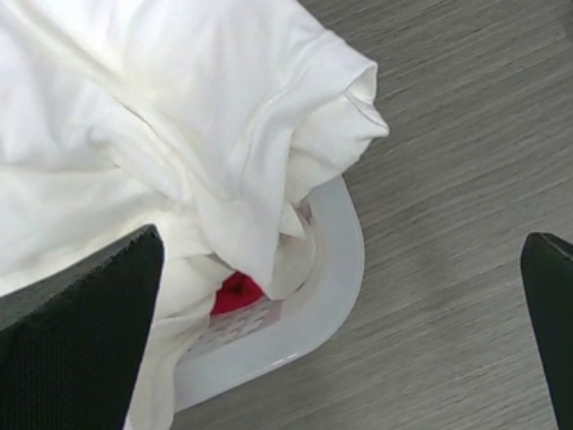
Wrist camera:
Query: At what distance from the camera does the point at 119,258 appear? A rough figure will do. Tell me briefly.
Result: Somewhere near 13 cm.
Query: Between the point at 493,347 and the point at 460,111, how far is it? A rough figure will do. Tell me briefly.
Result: Straight line: 12 cm.
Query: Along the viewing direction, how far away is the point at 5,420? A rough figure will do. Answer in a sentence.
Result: That's 9 cm.
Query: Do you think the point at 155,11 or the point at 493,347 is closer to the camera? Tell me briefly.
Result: the point at 155,11
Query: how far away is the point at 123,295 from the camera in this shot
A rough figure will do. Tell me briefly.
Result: 13 cm, roughly.
